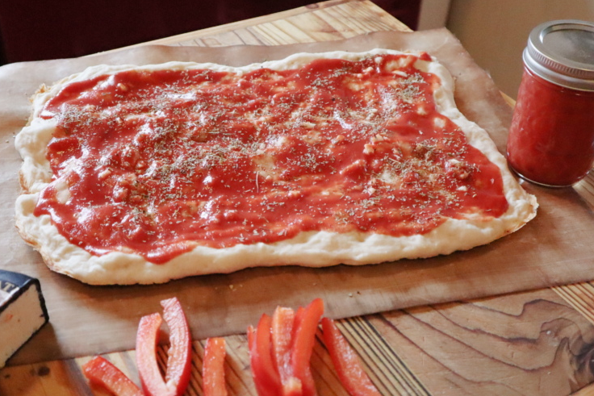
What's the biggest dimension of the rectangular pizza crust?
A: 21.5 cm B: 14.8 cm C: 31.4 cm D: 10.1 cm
C
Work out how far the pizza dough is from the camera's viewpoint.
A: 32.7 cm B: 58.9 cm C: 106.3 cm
B
